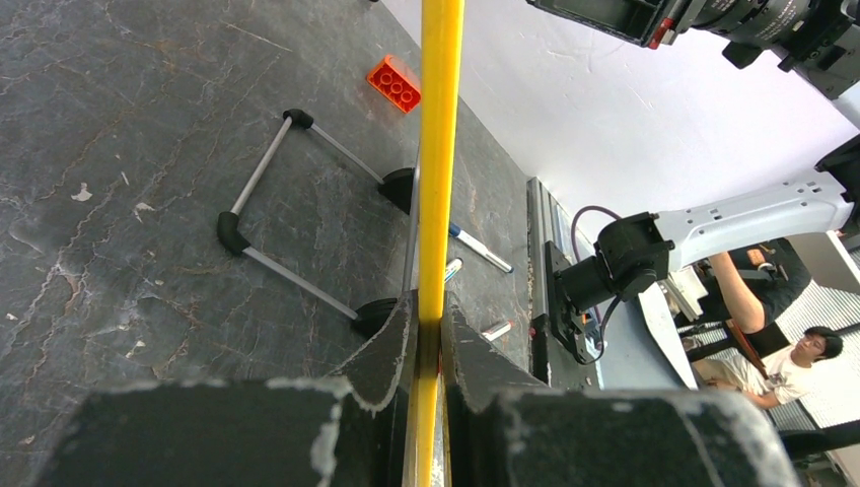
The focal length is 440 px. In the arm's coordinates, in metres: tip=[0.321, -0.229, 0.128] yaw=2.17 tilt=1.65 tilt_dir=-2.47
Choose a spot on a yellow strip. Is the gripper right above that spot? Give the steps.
Yellow strip: at (437, 121)
Spot straight below the gripper: (257, 413)
Gap right in the image ≈ -0.052 m (measured parallel to the ground, though from here the point appears right of the landing spot)
Gap up in the image ≈ -0.021 m (measured parallel to the ground, though from here the point appears above the landing spot)
Image right, in the arm's axes = (cos(yaw), sin(yaw)) = (cos(2.17), sin(2.17)) = (-0.564, 0.826)
Image up, in the arm's axes = (-sin(yaw), cos(yaw)) = (-0.826, -0.564)
Move = gap right × image right + gap up × image up = -0.052 × (-0.564, 0.826) + (-0.021) × (-0.826, -0.564) = (0.047, -0.031) m
New position = tip + move = (0.321, -0.229) + (0.047, -0.031) = (0.368, -0.260) m
Distance to move = √(0.047² + (-0.031)²) = 0.056 m
Lined up (within 0.02 m)? 0.056 ≥ 0.02, so no
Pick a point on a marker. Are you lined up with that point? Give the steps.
Marker: at (473, 246)
Spot straight below the gripper: (257, 413)
Gap right in the image ≈ 0.177 m
Gap up in the image ≈ 0.243 m
Image right, in the arm's axes = (cos(yaw), sin(yaw)) = (cos(2.17), sin(2.17)) = (-0.564, 0.826)
Image up, in the arm's axes = (-sin(yaw), cos(yaw)) = (-0.826, -0.564)
Move = gap right × image right + gap up × image up = 0.177 × (-0.564, 0.826) + 0.243 × (-0.826, -0.564) = (-0.301, 0.009) m
New position = tip + move = (0.321, -0.229) + (-0.301, 0.009) = (0.020, -0.220) m
Distance to move = √((-0.301)² + 0.009²) = 0.301 m
Lined up (within 0.02 m)? 0.301 ≥ 0.02, so no
